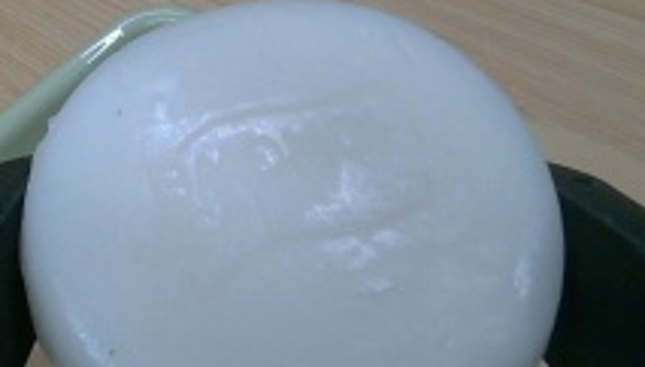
> Depth order question: does the point at 183,301 come after the point at 65,19 going away from the camera?
No
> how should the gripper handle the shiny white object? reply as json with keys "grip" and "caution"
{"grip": "hold it by opposite sides with gentle, even pressure", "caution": "the smooth surface could be slippery, so lift slowly"}
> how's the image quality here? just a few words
soft, a bit blurry and grainy
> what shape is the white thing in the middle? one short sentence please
it's roundish with smooth, curved edges.
> The white soap bar near 292,253 or the point at 537,125, which one's closer?
white soap bar near 292,253
